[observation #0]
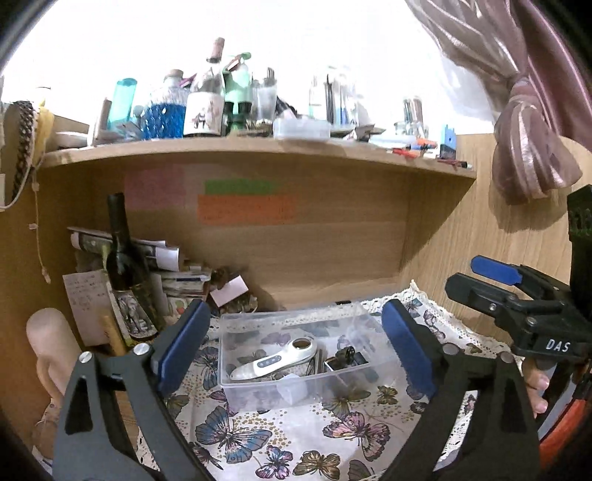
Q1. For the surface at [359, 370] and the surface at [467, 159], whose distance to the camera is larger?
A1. the surface at [467, 159]

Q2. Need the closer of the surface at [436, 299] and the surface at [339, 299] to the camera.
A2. the surface at [436, 299]

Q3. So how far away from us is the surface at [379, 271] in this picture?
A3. around 0.603 metres

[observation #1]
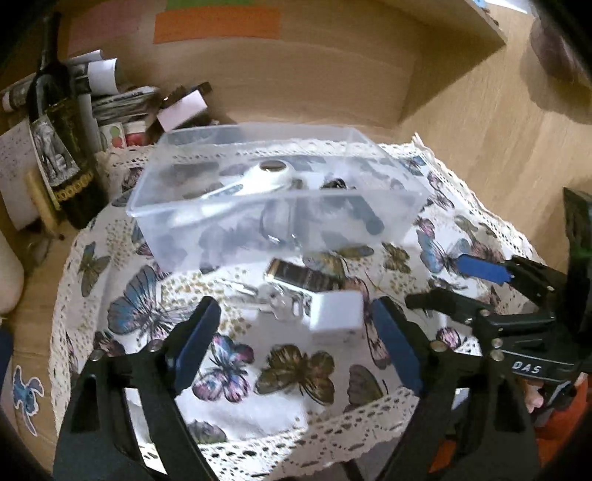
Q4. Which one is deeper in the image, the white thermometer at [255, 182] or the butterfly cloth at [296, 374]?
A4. the white thermometer

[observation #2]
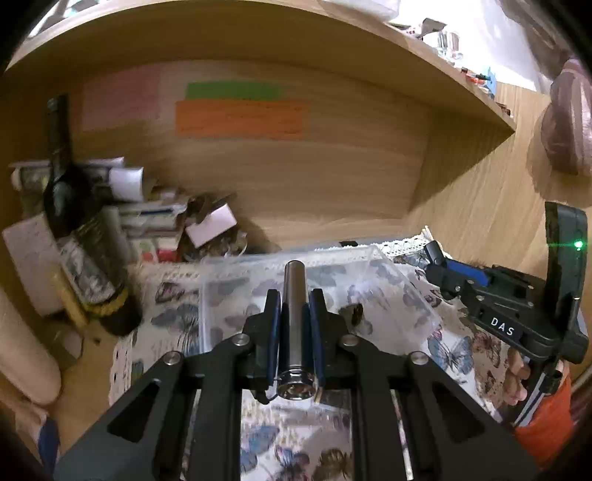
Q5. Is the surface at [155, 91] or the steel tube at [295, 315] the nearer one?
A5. the steel tube at [295, 315]

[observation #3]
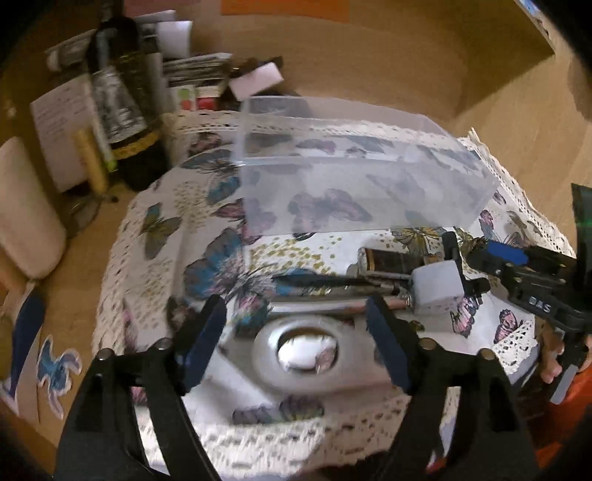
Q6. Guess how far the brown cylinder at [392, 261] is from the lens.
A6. around 0.164 metres

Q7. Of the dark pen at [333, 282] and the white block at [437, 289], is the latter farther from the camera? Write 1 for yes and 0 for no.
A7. 0

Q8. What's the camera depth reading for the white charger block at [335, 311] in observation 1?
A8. around 0.145 metres

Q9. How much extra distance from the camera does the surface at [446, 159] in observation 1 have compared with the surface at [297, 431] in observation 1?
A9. around 0.257 metres

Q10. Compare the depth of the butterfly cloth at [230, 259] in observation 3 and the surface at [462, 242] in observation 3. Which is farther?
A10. the surface at [462, 242] in observation 3

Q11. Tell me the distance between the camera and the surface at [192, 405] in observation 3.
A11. around 0.095 metres

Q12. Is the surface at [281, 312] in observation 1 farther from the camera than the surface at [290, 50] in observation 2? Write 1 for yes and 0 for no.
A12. 0

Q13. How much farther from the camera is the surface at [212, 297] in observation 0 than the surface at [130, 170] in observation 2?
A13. 0.225 metres

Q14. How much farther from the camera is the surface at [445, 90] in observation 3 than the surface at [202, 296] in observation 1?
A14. 0.181 metres

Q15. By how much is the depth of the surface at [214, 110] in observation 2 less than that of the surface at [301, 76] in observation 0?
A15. 0.133 metres

